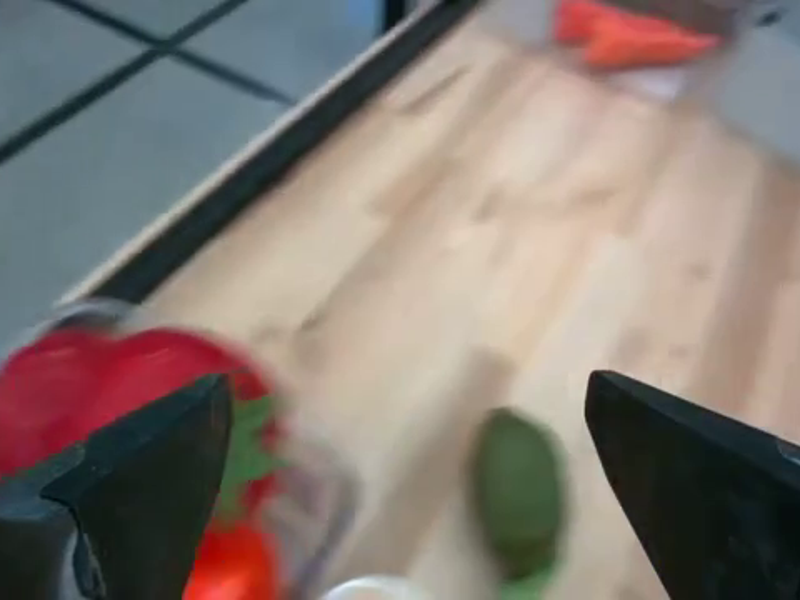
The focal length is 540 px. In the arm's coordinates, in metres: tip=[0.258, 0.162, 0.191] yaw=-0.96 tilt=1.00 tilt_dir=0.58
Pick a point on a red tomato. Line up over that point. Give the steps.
Red tomato: pixel (42, 385)
Spot straight below the gripper: (363, 583)
Gap right in the picture ≈ -0.120 m
Gap up in the picture ≈ 0.041 m
Picture right, in the arm's axes = (cos(yaw), sin(yaw)) = (cos(-0.96), sin(-0.96)) = (0.574, -0.819)
Picture up, in the arm's axes = (-sin(yaw), cos(yaw)) = (0.819, 0.574)
Move = gap right × picture right + gap up × picture up = -0.120 × (0.574, -0.819) + 0.041 × (0.819, 0.574) = (-0.035, 0.122) m
New position = tip + move = (0.258, 0.162) + (-0.035, 0.122) = (0.223, 0.284) m
Distance to move = √((-0.035)² + 0.122²) = 0.127 m
Already lined up (within 0.02 m)? 0.127 ≥ 0.02, so no
